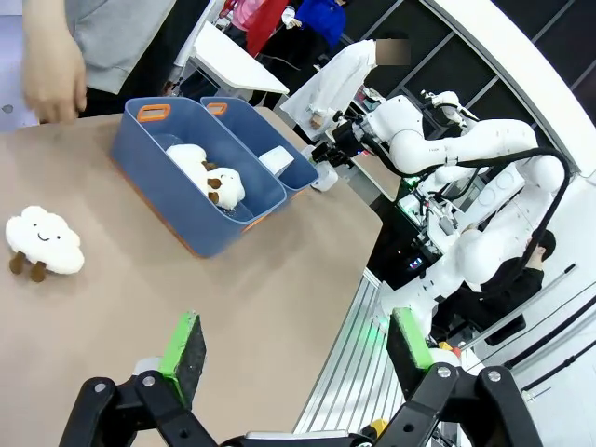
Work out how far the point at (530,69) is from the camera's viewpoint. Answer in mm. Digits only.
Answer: 3030
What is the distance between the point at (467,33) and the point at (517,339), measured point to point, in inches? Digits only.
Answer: 137.5
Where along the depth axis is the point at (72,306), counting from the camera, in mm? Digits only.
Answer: 303
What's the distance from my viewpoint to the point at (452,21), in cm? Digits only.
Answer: 335.2
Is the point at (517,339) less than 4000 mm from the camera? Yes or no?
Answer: Yes
